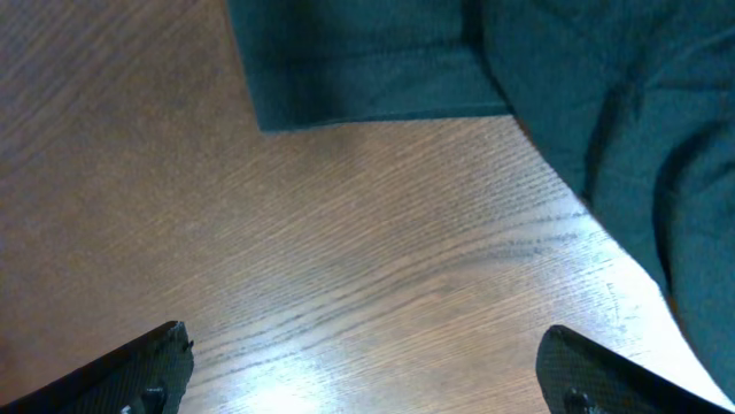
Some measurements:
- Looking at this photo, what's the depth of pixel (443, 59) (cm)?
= 15
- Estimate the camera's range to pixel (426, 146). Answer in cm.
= 16
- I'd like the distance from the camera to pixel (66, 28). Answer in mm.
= 169
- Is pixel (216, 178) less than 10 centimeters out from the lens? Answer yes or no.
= No.
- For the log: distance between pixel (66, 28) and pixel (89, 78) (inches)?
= 1
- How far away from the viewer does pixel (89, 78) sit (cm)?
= 18
